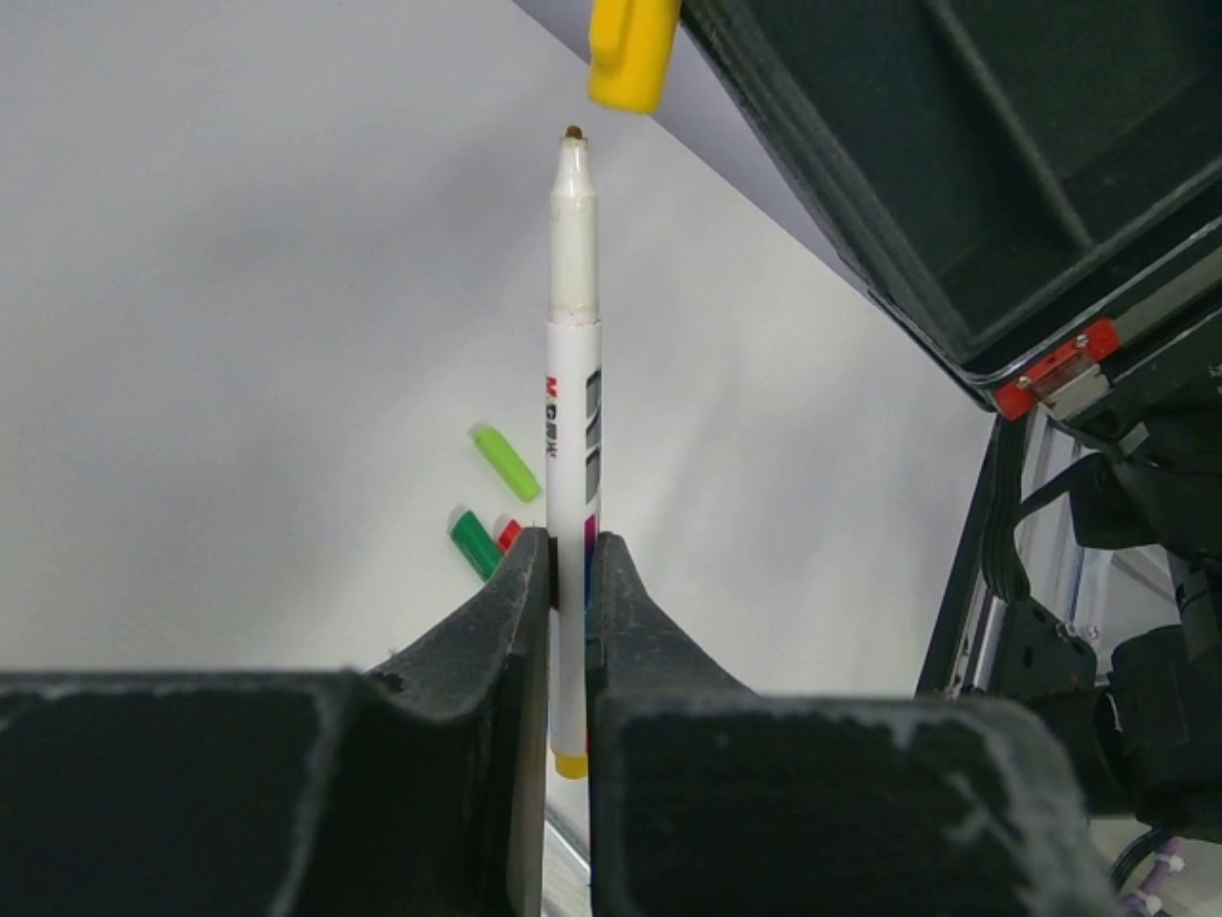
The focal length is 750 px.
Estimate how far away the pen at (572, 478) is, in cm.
13.8
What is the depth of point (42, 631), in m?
0.266
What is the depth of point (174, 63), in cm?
39.6
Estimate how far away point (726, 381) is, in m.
0.463
